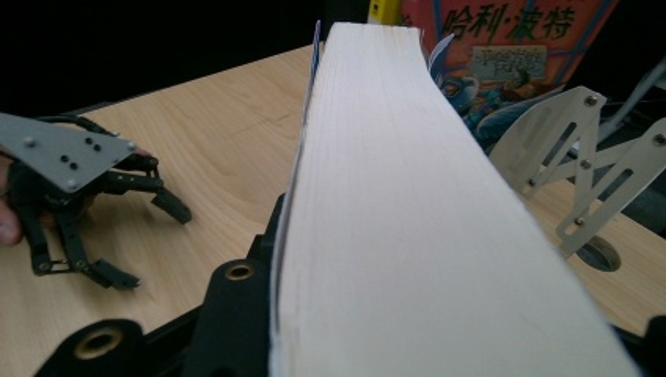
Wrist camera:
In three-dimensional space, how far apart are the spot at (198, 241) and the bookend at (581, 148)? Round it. 0.38 metres
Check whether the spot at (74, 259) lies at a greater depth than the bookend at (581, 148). no
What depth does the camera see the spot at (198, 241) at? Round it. 0.34 metres
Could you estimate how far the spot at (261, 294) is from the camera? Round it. 0.06 metres
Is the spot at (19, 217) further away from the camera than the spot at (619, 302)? no
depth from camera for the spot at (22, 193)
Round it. 0.25 metres
